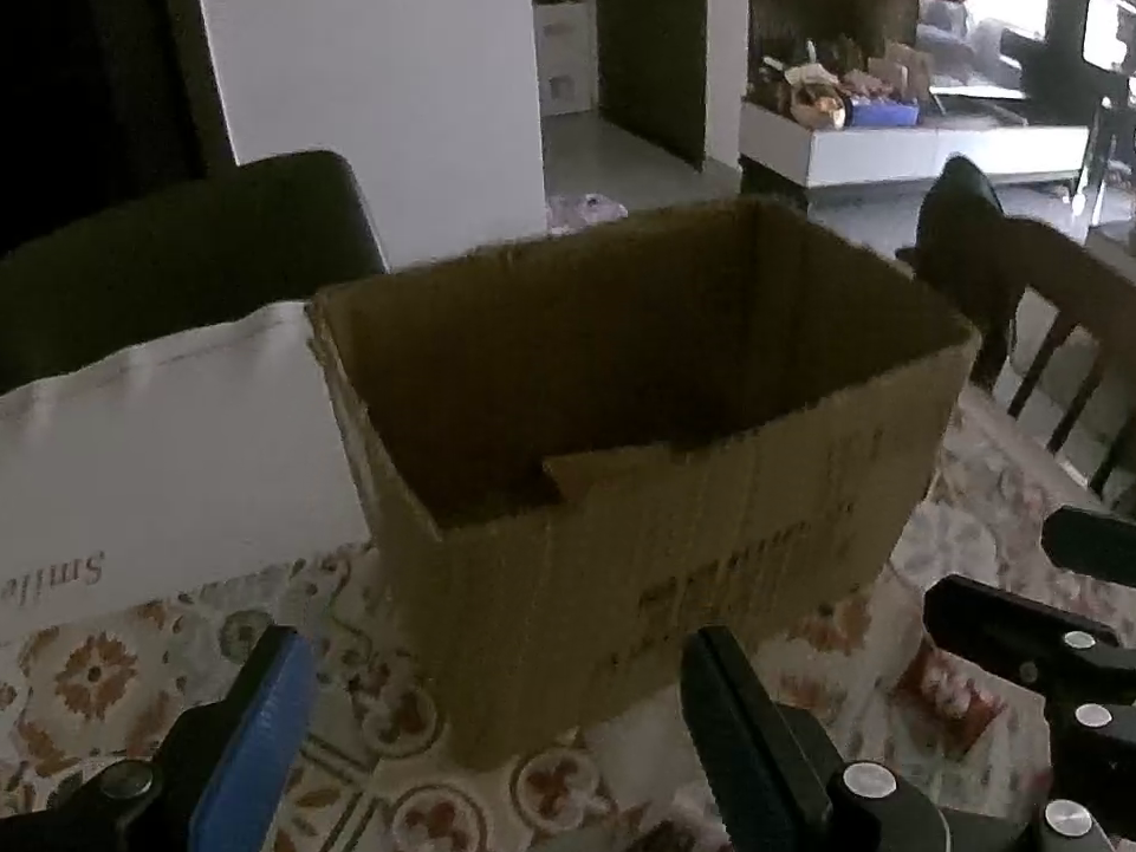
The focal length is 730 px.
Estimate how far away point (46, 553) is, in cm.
39.9
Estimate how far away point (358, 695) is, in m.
0.32
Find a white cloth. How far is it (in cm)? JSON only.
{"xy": [160, 468], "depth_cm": 45.4}
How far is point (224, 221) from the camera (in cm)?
58.8
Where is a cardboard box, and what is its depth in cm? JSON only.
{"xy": [771, 383], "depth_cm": 38.3}
